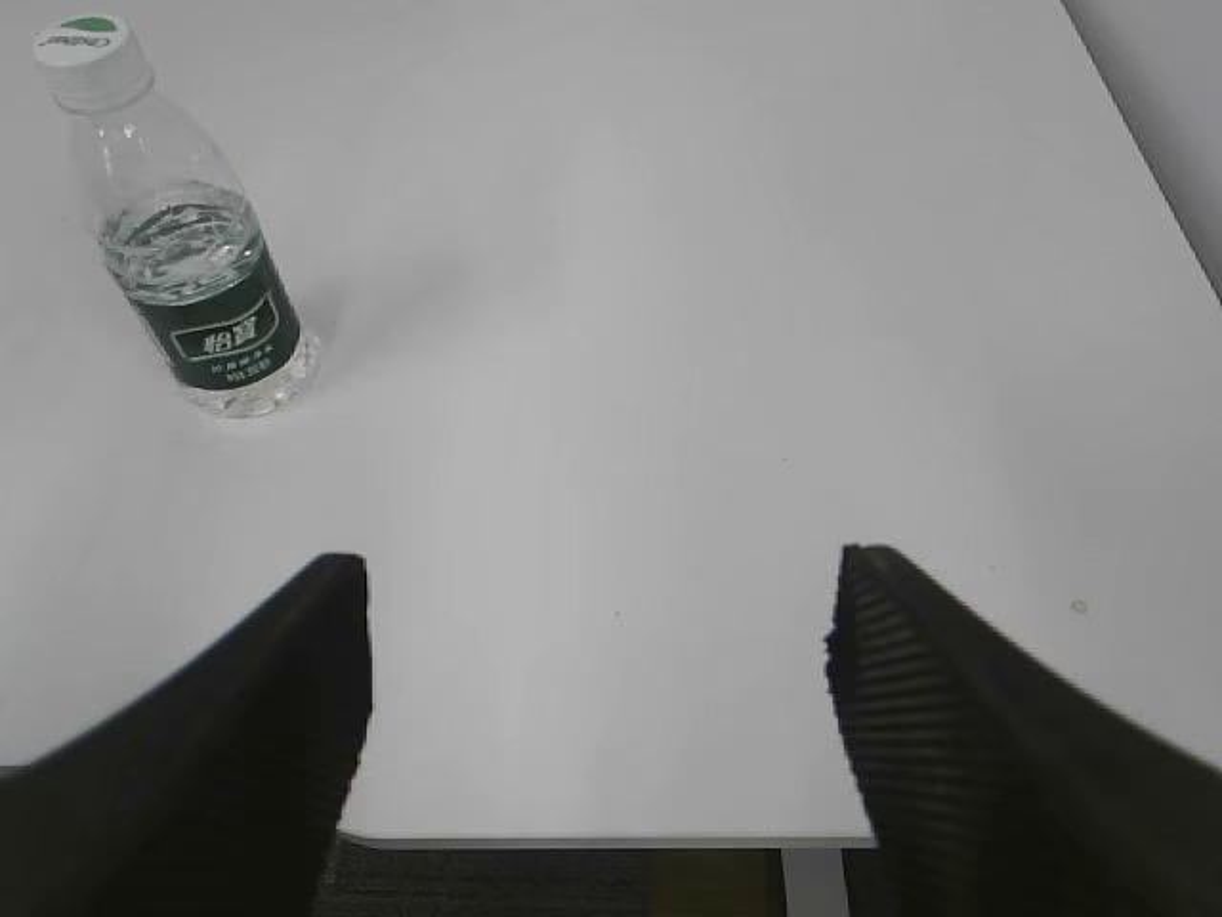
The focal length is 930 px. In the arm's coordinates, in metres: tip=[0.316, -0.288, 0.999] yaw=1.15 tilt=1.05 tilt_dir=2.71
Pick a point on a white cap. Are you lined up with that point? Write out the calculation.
White cap: at (96, 67)
Spot straight below the gripper: (592, 915)
Offset right in the image ≈ -0.160 m
Offset up in the image ≈ 0.228 m
Image right, in the arm's axes = (cos(yaw), sin(yaw)) = (cos(1.15), sin(1.15)) = (0.408, 0.913)
Image up, in the arm's axes = (-sin(yaw), cos(yaw)) = (-0.913, 0.408)
Move = offset right · image right + offset up · image up = -0.160 · (0.408, 0.913) + 0.228 · (-0.913, 0.408) = (-0.273, -0.053) m
Goal = tip + move = (0.316, -0.288) + (-0.273, -0.053) = (0.043, -0.341) m
Distance to move = √((-0.273)² + (-0.053)²) = 0.278 m
Lined up (within 0.02 m)? 0.278 ≥ 0.02, so no
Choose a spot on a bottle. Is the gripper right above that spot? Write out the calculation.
Bottle: at (176, 224)
Spot straight below the gripper: (592, 915)
Offset right in the image ≈ -0.154 m
Offset up in the image ≈ 0.221 m
Image right, in the arm's axes = (cos(yaw), sin(yaw)) = (cos(1.15), sin(1.15)) = (0.408, 0.913)
Image up, in the arm's axes = (-sin(yaw), cos(yaw)) = (-0.913, 0.408)
Move = offset right · image right + offset up · image up = -0.154 · (0.408, 0.913) + 0.221 · (-0.913, 0.408) = (-0.265, -0.050) m
Goal = tip + move = (0.316, -0.288) + (-0.265, -0.050) = (0.051, -0.338) m
Distance to move = √((-0.265)² + (-0.050)²) = 0.270 m
Lined up (within 0.02 m)? 0.270 ≥ 0.02, so no
